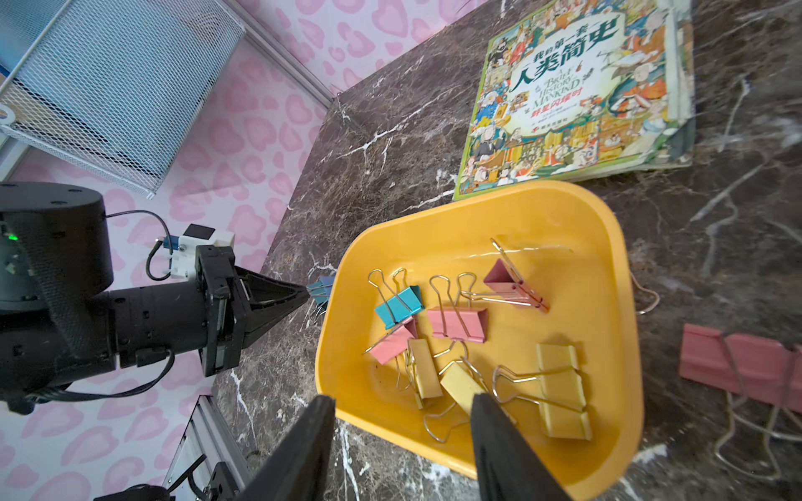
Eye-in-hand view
1. Does the ray from the fingers go within 0.04 metres of the pink clip seen at (474,317)? Return a boolean.
false
2. fingers to the book how far
A rough figure will do. Reply in plain English.
It measures 0.27 metres.
3. Is the teal binder clip seen at (405,305) positioned less than 0.3 metres from the arm's fingertips? Return a boolean.
true
